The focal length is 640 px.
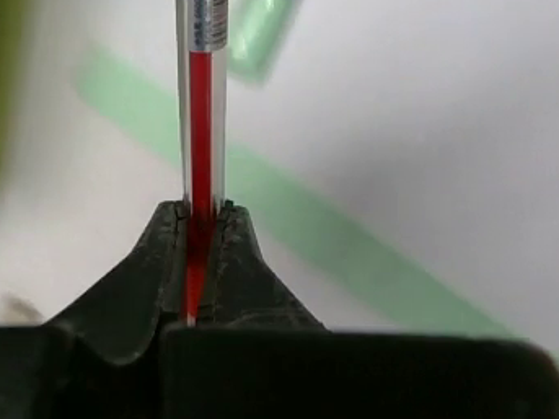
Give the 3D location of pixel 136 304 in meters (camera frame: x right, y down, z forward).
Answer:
(-0.020, 0.013, 0.087)

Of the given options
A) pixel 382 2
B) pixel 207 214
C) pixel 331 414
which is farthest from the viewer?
pixel 382 2

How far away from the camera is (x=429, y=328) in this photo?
0.35 meters

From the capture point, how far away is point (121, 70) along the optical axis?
325mm

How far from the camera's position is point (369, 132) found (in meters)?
0.32

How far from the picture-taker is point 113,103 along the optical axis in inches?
13.00

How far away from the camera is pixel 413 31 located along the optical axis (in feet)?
1.02

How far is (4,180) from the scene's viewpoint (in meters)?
0.34

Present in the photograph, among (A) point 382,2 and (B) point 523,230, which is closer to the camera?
(A) point 382,2

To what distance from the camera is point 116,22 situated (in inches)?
12.54

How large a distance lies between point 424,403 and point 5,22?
316 mm

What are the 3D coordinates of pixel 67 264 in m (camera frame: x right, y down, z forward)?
(-0.119, 0.031, 0.357)

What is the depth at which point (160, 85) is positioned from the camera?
0.33 meters

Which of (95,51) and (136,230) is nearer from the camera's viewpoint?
(95,51)

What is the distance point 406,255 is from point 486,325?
5.5cm

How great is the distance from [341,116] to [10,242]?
0.649ft

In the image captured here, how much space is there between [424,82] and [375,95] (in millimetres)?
24

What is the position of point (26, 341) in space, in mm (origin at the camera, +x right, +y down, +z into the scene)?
(-16, 8, 40)

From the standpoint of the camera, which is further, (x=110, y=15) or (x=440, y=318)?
(x=440, y=318)

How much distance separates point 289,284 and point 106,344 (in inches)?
11.13

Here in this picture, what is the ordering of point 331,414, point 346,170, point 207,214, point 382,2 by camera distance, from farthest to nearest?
point 346,170, point 382,2, point 207,214, point 331,414

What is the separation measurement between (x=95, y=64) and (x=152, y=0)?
0.149ft

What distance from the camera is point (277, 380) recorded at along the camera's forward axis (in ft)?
0.11
